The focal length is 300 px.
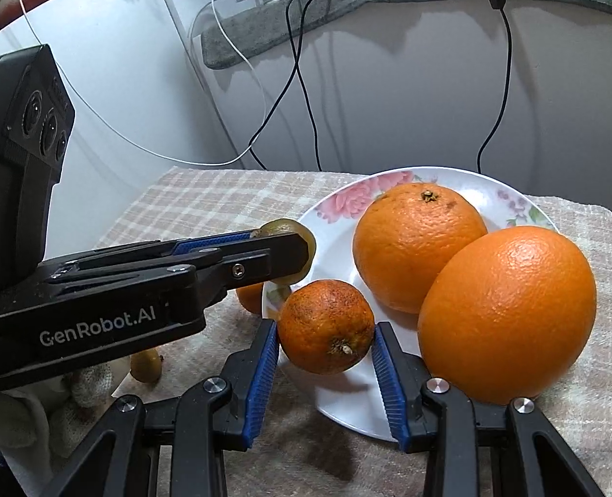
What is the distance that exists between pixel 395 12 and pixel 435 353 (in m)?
0.35

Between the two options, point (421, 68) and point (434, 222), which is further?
point (421, 68)

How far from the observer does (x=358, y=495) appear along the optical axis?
10.4 centimetres

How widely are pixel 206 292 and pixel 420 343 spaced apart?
0.08m

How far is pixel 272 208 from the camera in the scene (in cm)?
28.0

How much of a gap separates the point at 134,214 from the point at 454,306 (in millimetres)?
426

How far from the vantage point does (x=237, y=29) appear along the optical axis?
0.35 m

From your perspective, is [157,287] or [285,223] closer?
[157,287]

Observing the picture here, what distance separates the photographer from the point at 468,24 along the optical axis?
8.61 inches

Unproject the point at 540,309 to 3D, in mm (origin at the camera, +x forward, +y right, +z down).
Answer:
(67, 69, 18)

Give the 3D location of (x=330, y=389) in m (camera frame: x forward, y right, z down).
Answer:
(0.122, 0.010, 0.063)

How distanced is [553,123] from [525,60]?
0.09 metres

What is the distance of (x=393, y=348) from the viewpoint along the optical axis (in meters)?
0.10

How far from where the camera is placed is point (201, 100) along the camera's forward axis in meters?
0.49

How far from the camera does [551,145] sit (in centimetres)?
25.9

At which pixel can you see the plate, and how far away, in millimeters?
[354,408], 112 millimeters

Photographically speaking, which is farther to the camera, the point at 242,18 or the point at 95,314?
the point at 242,18

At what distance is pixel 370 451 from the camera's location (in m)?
0.12
